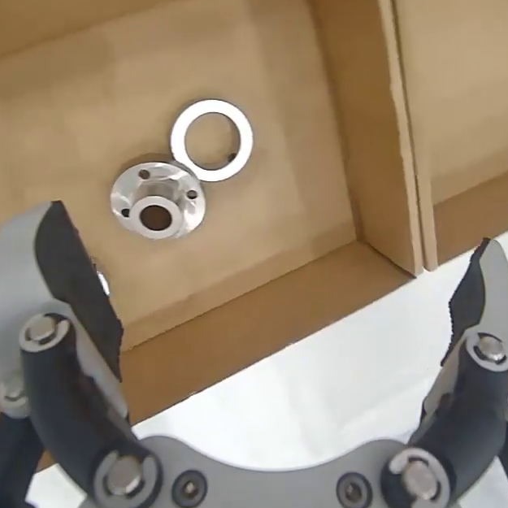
<question>Quick check: width of the hub (inches)?</question>
<answer>2.2</answer>
<question>How far off is the hub from whoever took this picture (inches)?</question>
<answer>8.6</answer>
